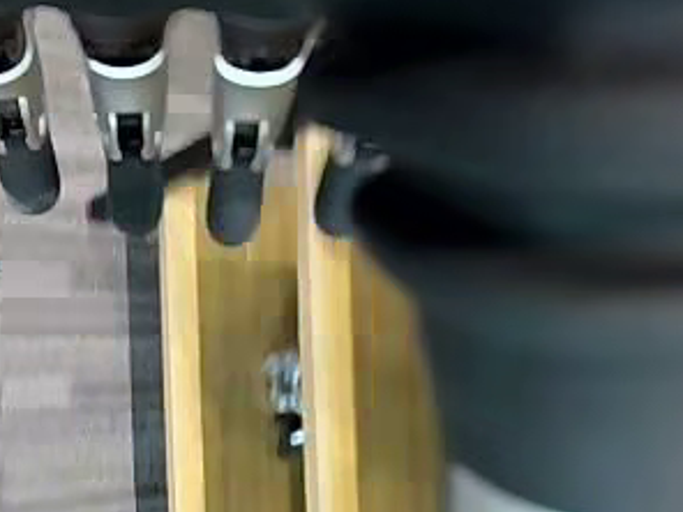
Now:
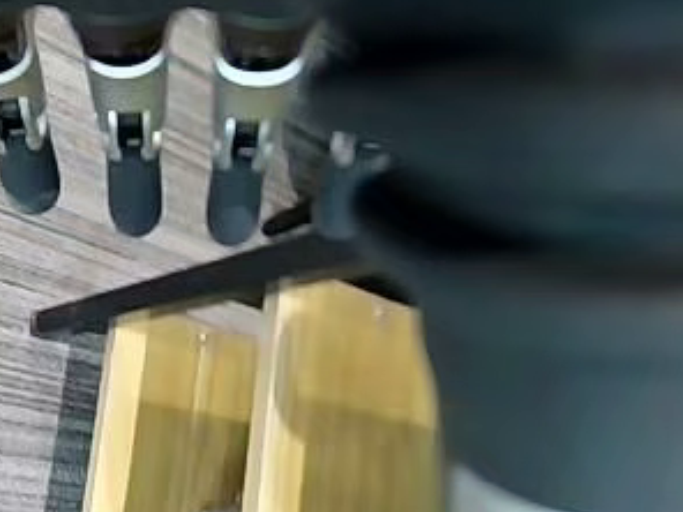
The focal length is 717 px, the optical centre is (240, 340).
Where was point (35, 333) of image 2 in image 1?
[92, 221]
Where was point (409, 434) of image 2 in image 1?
hidden
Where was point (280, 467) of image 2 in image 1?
[328, 298]
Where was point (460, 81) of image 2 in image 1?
on the gripper
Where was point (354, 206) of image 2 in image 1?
on the gripper
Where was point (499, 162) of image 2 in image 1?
on the gripper
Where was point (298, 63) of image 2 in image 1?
on the gripper
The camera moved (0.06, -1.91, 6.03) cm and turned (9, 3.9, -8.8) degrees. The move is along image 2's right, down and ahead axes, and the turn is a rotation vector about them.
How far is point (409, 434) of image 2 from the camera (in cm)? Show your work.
In image 1: hidden, so can't triangulate
Estimated depth ~ 46.7 cm
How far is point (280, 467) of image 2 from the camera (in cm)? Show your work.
In image 1: (328, 298)
Lens distortion: small
Corrected for the turn = (328, 298) rotated by (-9, -3.9, 8.8) degrees = (276, 421)
Shift in y = 421 - 467 = -46 px
Pixels from centre = 421 - 340 = 81 px
Depth = (focal length * move down - pixels from centre * move ahead) / shift = (717 * (-1.91) - 81 * 6.03) / (-46) = (-1369.47 - 488.43) / (-46) = -1857.9 / (-46) = 40.4 cm
